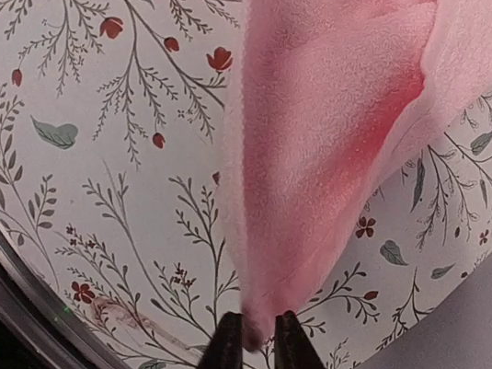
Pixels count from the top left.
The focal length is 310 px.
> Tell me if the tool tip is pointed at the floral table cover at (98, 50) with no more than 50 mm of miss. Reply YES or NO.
NO
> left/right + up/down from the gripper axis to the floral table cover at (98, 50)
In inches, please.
left by 3.0 in / up by 3.2 in
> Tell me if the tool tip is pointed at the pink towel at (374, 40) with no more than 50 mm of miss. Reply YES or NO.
NO
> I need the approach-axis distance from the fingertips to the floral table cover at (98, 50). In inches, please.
3.2 in
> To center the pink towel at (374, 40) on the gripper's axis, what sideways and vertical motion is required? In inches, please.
right by 2.4 in / up by 3.2 in
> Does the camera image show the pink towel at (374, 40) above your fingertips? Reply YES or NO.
YES
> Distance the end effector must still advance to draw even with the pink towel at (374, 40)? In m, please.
0.096 m
